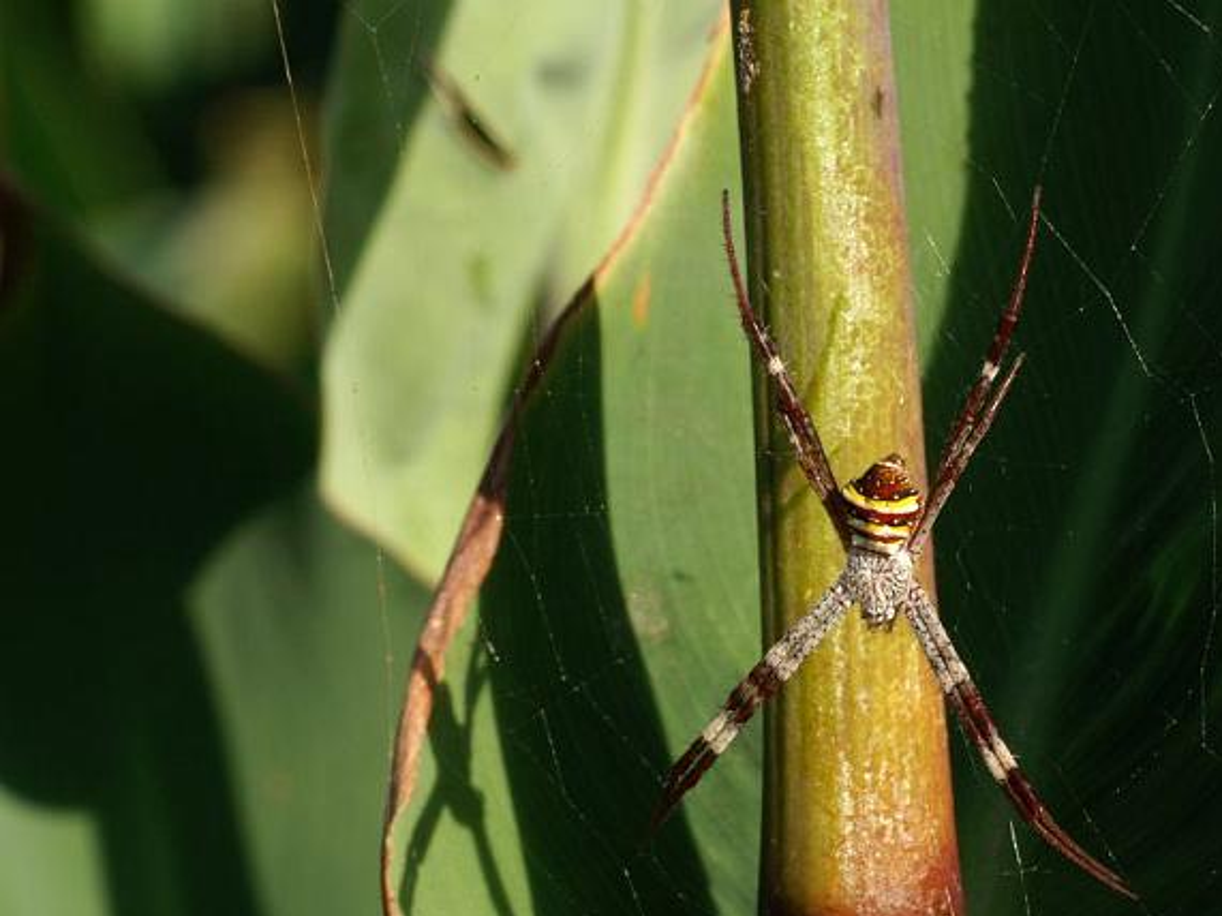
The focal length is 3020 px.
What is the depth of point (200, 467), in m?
0.207
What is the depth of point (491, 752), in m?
0.176
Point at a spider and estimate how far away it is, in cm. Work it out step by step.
Pixel: (884, 566)
Opposite edges: (724, 200), (1071, 861)
Size in the image = sqrt((1071 - 724)^2 + (861 - 200)^2) = 747 px
True size: about 4.1 cm
Distance from the camera = focal length * true size / size in the image = 3020 * 4.1 / 747 = 16.6 cm
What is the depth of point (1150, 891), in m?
0.185
